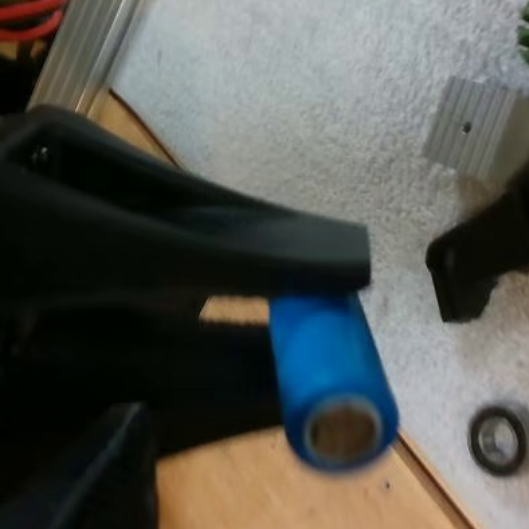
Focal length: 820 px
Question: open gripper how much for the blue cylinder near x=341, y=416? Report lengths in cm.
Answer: 1.8 centimetres

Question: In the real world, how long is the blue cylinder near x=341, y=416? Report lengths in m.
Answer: 0.030 metres

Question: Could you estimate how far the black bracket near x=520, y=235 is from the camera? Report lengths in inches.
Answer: 13.8 inches

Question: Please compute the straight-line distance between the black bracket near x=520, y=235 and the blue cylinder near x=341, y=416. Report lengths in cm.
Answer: 23.3 centimetres

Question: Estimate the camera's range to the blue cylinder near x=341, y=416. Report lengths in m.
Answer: 0.134 metres

